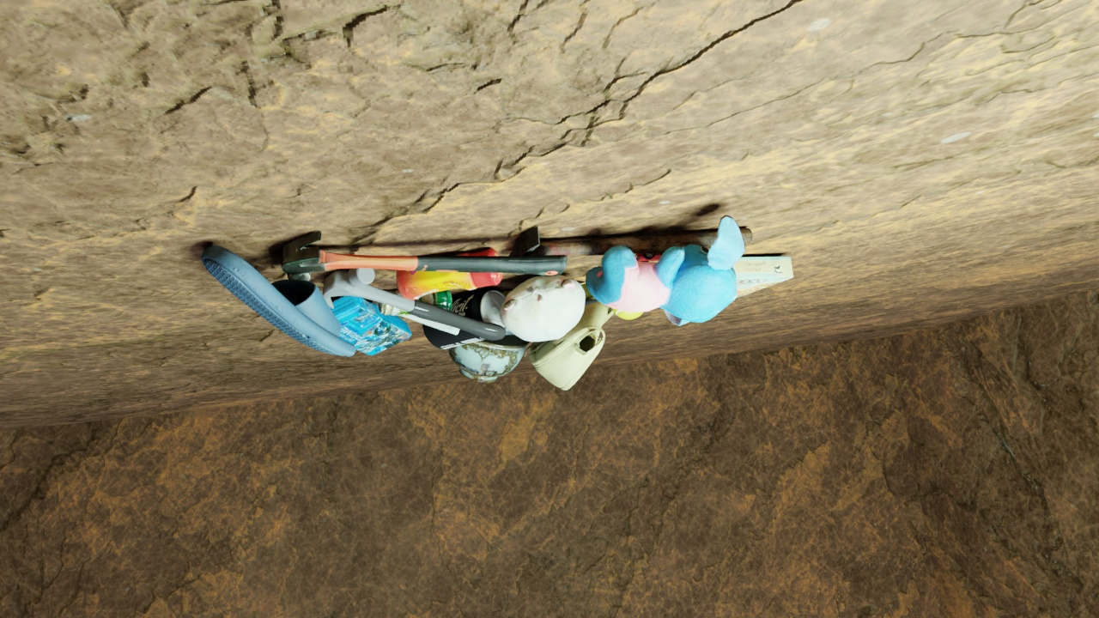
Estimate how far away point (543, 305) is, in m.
1.210
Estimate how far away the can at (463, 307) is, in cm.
131.7
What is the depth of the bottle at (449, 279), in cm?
103.0
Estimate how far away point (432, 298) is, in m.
1.195
